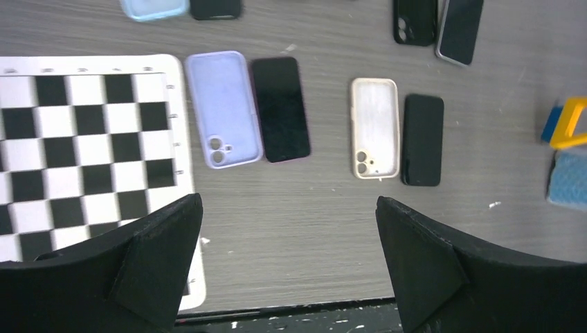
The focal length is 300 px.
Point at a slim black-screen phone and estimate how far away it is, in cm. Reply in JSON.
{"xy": [275, 72], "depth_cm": 42.0}
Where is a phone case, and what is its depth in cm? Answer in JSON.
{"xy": [219, 80], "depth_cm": 40.3}
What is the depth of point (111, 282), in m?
0.08
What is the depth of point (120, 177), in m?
0.38
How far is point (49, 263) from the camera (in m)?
0.07
